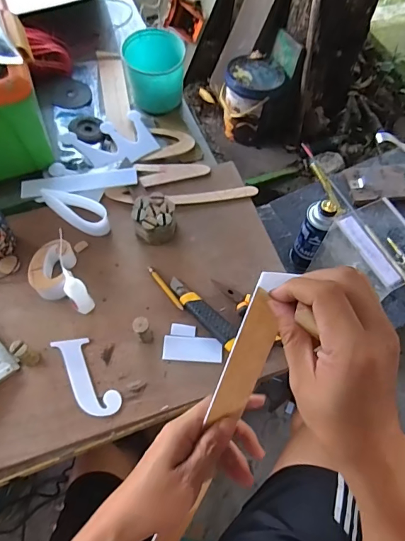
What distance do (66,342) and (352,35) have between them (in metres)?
1.48

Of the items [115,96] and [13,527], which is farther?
[13,527]

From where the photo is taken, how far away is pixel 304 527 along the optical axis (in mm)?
516

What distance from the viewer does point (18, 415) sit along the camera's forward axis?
56.2 centimetres

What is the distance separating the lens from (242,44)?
5.450 ft

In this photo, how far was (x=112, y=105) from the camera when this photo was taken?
888 millimetres

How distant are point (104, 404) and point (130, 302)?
167 millimetres

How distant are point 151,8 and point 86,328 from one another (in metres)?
1.58

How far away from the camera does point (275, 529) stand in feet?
1.71

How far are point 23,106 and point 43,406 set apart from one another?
1.601 ft

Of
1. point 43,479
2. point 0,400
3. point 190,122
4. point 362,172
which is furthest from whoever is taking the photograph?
point 43,479

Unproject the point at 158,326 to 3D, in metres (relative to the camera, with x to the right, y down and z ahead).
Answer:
(-0.070, 0.091, 0.638)

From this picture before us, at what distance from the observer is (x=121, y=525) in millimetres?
307

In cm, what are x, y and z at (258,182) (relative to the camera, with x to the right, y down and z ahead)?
(21.8, -33.5, 157.0)

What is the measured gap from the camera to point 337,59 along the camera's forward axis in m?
1.54

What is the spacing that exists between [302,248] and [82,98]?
1.865 feet

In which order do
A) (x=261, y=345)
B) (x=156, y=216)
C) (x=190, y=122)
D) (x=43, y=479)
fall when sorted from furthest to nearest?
(x=43, y=479)
(x=190, y=122)
(x=156, y=216)
(x=261, y=345)

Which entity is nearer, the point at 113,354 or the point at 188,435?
the point at 188,435

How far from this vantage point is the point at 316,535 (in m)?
0.50

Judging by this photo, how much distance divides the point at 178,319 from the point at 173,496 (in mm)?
346

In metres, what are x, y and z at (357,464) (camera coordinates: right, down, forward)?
(0.106, 0.132, 0.259)

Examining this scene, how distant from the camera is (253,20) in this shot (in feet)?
5.19
